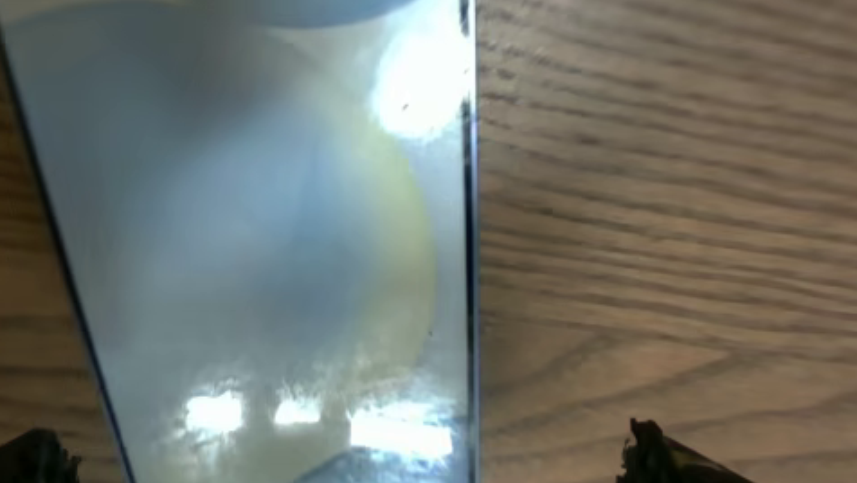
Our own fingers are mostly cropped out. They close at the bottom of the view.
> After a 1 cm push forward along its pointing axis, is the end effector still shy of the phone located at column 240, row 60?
Yes.
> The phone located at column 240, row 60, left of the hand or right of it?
Left.
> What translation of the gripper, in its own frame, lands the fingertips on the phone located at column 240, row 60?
Left 1.7 cm, up 5.9 cm, forward 2.4 cm.
